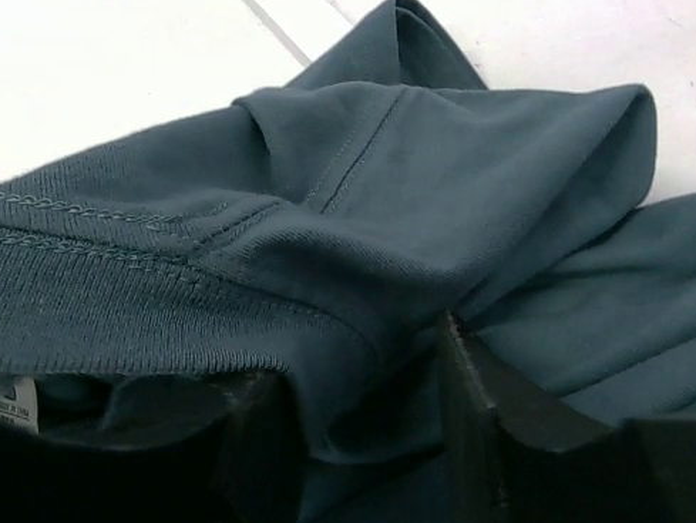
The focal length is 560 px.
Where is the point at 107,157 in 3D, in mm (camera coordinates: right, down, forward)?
(-48, -21, 117)

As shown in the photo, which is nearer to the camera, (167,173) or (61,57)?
(167,173)

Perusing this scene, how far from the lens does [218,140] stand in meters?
0.14

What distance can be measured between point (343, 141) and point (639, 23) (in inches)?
7.49

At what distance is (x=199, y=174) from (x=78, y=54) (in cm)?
29.2

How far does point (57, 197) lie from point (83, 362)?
0.03 metres

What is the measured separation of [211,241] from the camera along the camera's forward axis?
10.6cm

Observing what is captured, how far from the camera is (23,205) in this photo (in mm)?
97

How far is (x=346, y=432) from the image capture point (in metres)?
0.15

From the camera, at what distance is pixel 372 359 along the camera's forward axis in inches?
5.14

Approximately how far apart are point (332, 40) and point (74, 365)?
229 millimetres

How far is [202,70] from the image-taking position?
1.073ft

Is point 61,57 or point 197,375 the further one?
point 61,57

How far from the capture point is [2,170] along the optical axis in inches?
13.37

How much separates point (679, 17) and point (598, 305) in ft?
0.62

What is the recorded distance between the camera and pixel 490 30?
0.28m

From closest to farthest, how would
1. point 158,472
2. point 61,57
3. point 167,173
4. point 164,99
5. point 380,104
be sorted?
point 158,472 < point 167,173 < point 380,104 < point 164,99 < point 61,57

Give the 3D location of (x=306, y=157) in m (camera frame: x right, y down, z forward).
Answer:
(-0.011, -0.028, 0.150)

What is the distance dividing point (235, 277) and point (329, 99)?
0.08m

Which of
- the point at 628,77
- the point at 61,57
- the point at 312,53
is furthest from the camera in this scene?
the point at 61,57

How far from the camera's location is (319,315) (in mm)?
117

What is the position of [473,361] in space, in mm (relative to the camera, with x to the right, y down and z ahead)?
(24, 19, 104)

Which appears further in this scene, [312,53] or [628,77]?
[312,53]
